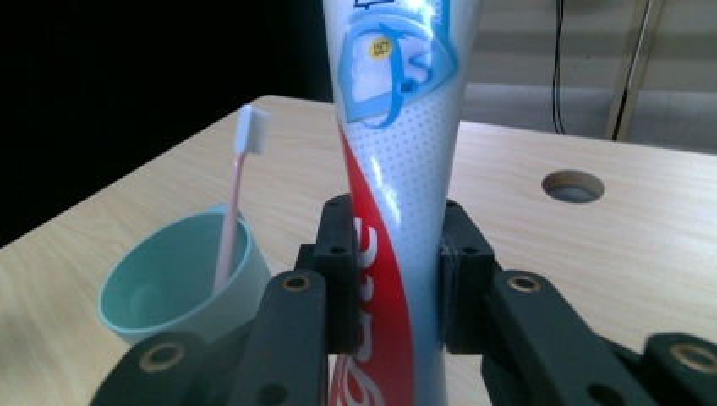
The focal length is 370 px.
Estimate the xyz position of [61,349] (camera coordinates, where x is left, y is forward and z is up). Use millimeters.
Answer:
(248, 306, -123)

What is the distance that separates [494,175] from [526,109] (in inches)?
44.92

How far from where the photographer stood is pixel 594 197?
0.312 metres

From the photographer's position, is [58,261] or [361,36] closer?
[361,36]

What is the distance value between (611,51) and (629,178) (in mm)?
1069

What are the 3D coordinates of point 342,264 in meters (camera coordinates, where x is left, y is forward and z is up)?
(0.003, 0.076, -0.013)

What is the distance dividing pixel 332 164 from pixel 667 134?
49.90 inches

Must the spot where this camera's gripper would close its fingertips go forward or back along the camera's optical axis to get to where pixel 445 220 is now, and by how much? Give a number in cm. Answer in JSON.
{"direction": "back", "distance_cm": 1.9}

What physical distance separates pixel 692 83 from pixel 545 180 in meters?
1.130

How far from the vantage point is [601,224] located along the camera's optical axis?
0.288 metres

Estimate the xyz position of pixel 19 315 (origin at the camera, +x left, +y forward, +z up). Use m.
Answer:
(0.326, 0.352, -0.109)

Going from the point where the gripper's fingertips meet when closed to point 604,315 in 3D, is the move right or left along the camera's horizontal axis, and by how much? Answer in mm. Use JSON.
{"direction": "right", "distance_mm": 148}

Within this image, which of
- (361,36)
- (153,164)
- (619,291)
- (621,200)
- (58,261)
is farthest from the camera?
(153,164)

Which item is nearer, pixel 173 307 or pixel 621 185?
pixel 173 307

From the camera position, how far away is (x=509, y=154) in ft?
1.255

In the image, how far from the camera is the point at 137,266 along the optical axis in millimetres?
223

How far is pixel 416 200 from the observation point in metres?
0.083

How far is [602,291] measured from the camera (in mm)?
244

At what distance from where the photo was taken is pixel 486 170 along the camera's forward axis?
1.219ft

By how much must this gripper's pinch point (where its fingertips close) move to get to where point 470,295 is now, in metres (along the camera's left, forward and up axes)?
(-0.016, -0.032, -0.014)

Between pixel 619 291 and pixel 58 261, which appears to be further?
pixel 58 261

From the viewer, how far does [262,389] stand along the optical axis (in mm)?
47

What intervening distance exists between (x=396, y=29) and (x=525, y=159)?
337mm

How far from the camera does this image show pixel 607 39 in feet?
3.652

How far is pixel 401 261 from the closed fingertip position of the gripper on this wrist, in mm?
29

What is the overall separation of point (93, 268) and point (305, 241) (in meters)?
0.234

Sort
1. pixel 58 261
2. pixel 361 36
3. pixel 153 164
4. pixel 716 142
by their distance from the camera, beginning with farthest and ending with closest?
pixel 716 142, pixel 153 164, pixel 58 261, pixel 361 36
